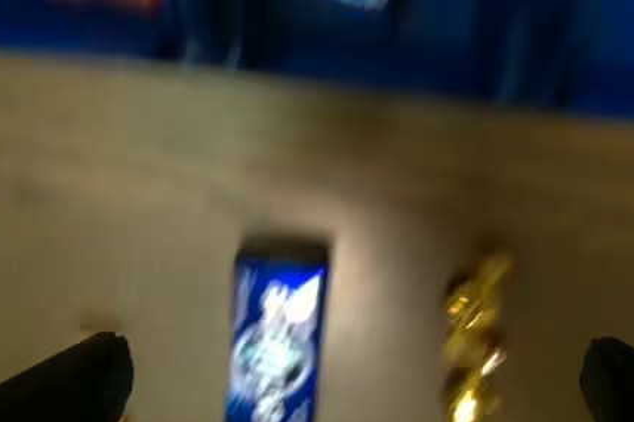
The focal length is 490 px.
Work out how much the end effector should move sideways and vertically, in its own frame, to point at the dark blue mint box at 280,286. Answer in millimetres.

33 millimetres to the left, 47 millimetres down

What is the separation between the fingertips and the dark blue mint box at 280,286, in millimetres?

92 millimetres

